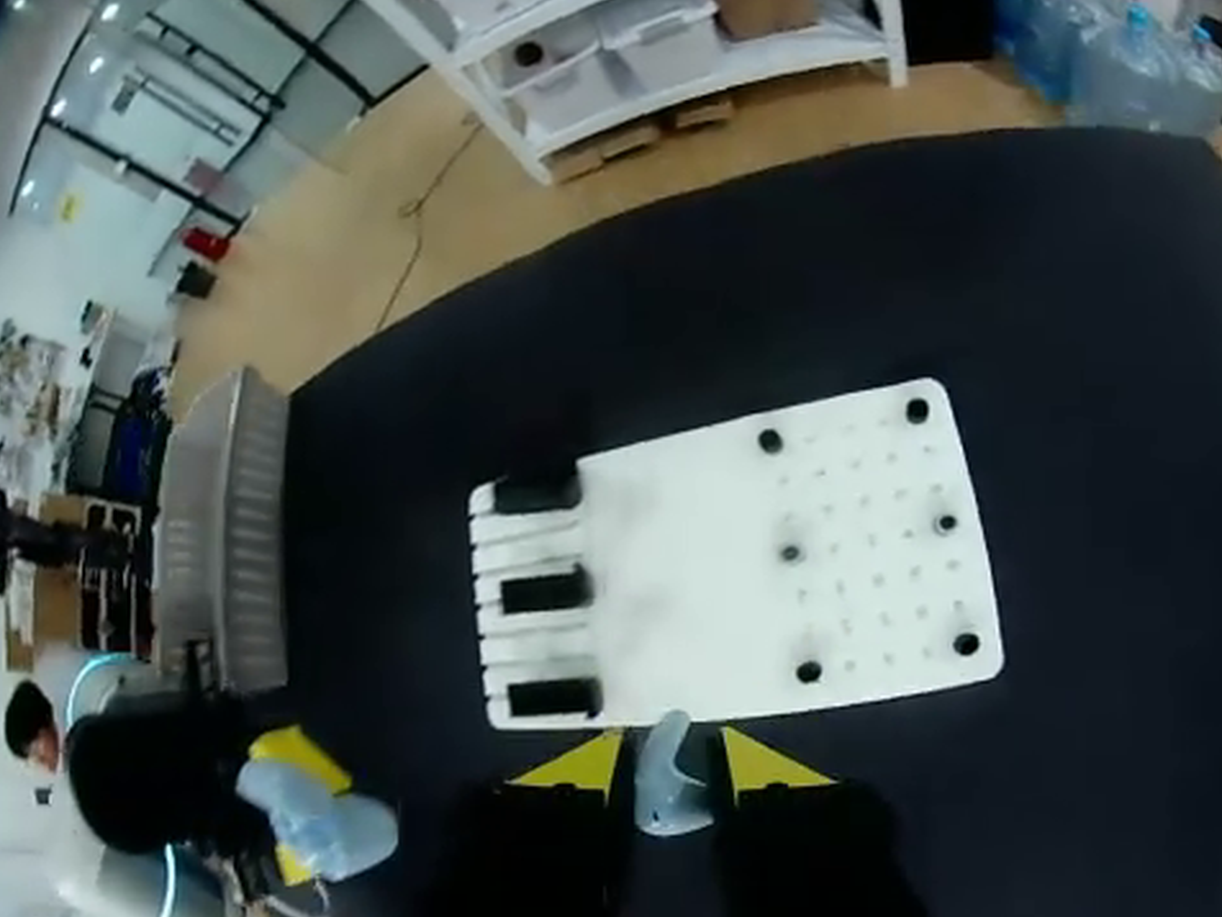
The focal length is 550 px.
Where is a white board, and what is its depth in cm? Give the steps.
Pixel: (740, 563)
Edge pixels: (700, 430), (753, 715)
Apparent size = sqrt((753 - 700)**2 + (715 - 430)**2) = 290 px
Real size ~ 15.6 cm
Distance = focal length * real size / apparent size = 550 * 15.6 / 290 = 29.6 cm
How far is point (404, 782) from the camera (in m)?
0.338
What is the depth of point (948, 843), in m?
0.233
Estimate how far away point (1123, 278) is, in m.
0.233
